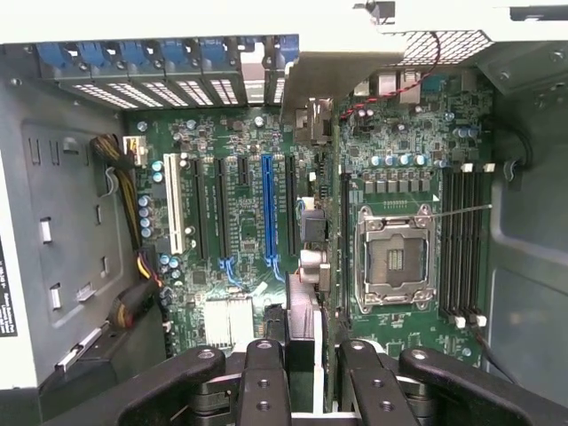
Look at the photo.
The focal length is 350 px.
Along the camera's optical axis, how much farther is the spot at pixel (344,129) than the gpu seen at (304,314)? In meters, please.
0.176
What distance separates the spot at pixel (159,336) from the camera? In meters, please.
0.297
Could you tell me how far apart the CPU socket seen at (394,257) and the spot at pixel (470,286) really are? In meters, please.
0.082
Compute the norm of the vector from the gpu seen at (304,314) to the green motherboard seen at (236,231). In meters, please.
0.192
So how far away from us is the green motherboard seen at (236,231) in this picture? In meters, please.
0.315
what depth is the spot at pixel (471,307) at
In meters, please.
0.332
